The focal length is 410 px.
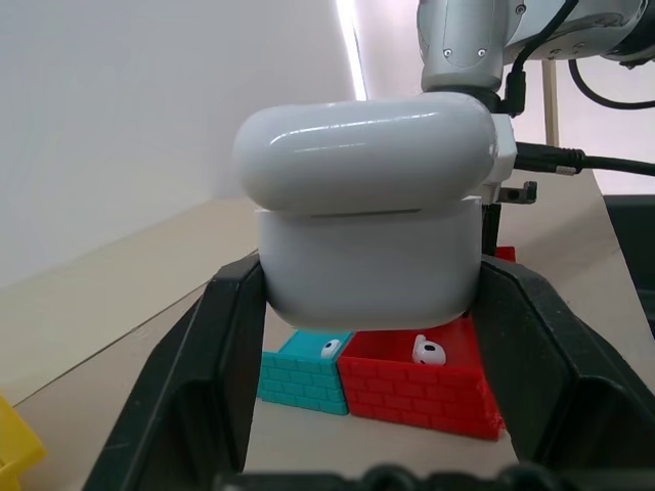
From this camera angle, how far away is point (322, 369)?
0.664ft

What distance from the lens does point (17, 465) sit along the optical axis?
7.08 inches

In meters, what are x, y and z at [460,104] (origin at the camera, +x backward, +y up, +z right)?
(-0.071, 0.025, 0.023)

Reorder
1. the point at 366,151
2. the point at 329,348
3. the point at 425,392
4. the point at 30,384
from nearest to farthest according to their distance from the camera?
1. the point at 366,151
2. the point at 425,392
3. the point at 329,348
4. the point at 30,384

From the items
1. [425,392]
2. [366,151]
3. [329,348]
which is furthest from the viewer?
[329,348]

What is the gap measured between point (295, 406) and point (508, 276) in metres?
0.173

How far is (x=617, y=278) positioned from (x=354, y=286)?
0.857 feet

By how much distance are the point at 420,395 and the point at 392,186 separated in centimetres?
13.5

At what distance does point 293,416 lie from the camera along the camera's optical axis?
213 millimetres

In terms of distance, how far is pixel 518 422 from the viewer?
0.072 metres

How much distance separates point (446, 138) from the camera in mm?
70

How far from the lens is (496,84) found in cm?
25.0

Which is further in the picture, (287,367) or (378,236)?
(287,367)

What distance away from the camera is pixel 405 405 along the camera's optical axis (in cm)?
18.6

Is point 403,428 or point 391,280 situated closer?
point 391,280

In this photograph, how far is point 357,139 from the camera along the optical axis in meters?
0.072

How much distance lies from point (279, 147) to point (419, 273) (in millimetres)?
38

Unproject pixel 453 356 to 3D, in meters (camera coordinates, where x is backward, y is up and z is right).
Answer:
(-0.225, -0.061, 0.070)

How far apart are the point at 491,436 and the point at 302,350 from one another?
12.8cm

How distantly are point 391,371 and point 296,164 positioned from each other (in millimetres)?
136

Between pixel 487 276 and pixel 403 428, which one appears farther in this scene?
pixel 403 428

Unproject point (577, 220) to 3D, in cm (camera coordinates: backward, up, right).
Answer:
(-37.6, 2.5, 23.3)

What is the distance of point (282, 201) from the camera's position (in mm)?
77
